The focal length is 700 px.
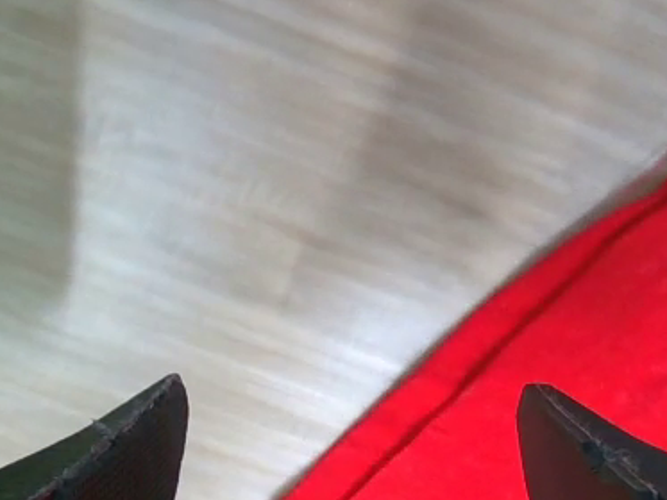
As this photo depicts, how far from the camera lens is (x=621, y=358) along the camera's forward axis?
0.179 meters

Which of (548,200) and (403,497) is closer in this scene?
(548,200)

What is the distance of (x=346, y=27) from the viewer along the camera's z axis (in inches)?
6.38

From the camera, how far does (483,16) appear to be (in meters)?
0.157

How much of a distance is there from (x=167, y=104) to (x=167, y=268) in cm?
4.3

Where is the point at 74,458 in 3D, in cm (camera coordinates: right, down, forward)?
(-3.6, 2.9, 9.7)

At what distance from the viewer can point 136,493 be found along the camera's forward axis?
0.112 meters

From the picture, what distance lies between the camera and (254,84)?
16.9cm

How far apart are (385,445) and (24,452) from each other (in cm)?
11.3

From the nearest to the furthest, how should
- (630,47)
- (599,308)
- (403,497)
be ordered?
(630,47), (599,308), (403,497)

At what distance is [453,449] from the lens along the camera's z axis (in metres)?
0.196

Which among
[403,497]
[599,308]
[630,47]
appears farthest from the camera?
[403,497]

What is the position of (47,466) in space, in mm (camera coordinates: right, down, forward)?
(-38, 29, 94)

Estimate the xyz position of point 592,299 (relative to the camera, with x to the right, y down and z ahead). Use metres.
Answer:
(0.066, 0.012, 0.175)

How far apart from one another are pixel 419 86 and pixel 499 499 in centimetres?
12.0

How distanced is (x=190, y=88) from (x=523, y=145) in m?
0.080

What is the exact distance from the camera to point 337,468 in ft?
0.668

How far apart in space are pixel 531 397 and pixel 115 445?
0.077 metres

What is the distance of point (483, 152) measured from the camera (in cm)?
16.7

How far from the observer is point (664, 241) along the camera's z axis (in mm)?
167

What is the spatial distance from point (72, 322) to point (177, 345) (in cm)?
3.0

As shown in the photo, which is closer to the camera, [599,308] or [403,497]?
[599,308]
